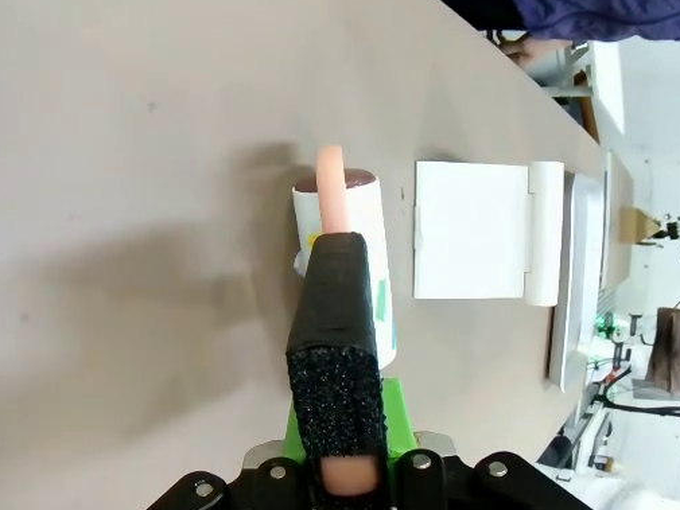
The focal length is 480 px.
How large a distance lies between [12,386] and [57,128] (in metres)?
0.10

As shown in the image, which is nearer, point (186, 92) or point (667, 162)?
point (186, 92)

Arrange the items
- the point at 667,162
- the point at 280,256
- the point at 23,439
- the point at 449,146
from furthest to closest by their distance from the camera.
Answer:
the point at 667,162, the point at 449,146, the point at 280,256, the point at 23,439

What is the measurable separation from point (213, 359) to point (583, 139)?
0.87 meters

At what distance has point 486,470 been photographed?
100mm

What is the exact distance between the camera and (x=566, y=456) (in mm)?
2117

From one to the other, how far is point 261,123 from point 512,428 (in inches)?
21.39

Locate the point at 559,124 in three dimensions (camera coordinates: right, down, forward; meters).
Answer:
(0.341, -0.209, 0.693)

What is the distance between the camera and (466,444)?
474 mm

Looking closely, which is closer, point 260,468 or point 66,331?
point 260,468

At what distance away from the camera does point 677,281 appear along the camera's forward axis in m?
3.09

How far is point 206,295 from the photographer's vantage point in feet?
0.71

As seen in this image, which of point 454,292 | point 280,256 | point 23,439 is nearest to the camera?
point 23,439

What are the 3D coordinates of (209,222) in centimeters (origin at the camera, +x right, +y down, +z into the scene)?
(-5.9, -1.5, 21.5)

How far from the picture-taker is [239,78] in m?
0.22

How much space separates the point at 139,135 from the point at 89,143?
23mm

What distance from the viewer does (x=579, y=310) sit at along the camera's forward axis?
91.0cm

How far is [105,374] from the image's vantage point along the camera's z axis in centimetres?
17.7

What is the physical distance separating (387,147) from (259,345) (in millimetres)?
159

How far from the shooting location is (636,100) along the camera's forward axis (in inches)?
137.11

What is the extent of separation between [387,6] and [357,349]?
0.29 metres

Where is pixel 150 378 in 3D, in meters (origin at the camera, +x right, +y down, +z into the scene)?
(-0.082, 0.052, 0.194)

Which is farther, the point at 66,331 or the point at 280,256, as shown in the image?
the point at 280,256
